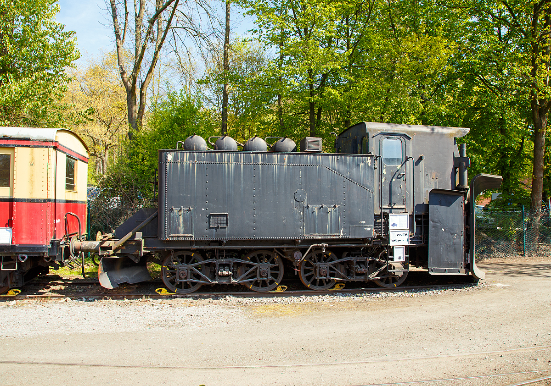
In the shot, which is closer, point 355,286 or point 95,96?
point 355,286

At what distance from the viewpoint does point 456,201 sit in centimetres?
752

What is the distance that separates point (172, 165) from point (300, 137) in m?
7.89

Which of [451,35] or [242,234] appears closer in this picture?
[242,234]

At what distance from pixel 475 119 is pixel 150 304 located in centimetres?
1292

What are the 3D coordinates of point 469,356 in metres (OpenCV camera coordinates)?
(2.61, 2.20, 4.59)

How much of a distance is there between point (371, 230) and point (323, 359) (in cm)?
339

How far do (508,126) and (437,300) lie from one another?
28.5 feet

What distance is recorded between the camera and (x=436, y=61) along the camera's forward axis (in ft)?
37.8

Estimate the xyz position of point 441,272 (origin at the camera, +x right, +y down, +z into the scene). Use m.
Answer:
(3.62, 1.74, 7.41)

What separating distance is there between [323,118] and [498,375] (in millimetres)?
11225

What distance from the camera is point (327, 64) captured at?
11727 millimetres

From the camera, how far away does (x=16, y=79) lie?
11797mm

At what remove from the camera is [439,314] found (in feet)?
20.3

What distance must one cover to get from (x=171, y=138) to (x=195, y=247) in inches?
297

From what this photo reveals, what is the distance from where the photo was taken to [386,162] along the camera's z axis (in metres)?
7.50

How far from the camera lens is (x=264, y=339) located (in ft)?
16.7

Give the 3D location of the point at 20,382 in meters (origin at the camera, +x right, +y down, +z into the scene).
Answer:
(-2.86, 2.14, 3.83)

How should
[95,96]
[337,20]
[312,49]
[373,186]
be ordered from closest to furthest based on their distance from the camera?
[373,186]
[312,49]
[337,20]
[95,96]

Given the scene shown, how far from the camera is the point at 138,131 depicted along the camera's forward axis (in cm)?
1394

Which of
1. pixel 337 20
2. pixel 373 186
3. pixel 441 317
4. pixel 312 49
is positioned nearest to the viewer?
pixel 441 317

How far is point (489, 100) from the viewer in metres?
12.0

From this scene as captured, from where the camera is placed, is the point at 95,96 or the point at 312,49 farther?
the point at 95,96
